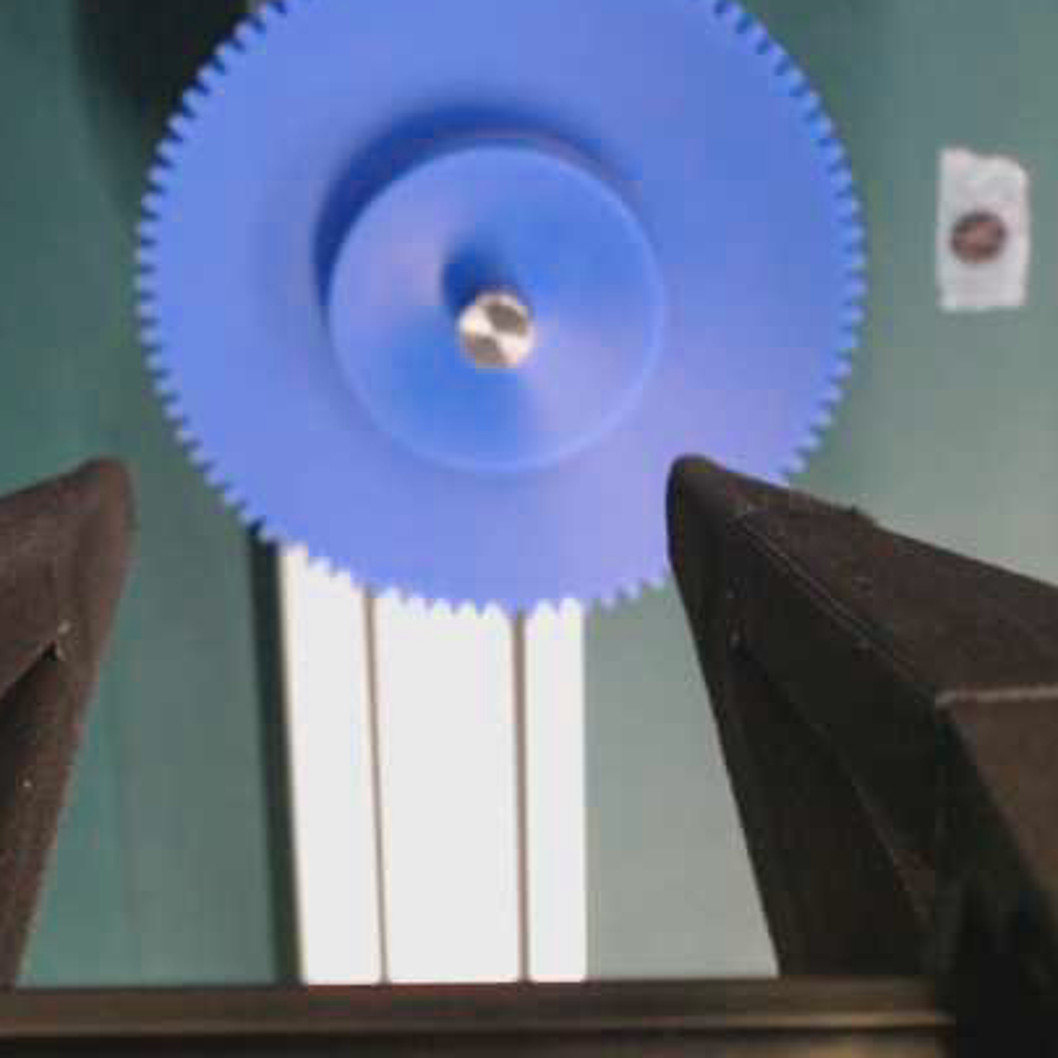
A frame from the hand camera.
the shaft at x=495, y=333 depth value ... 267 mm
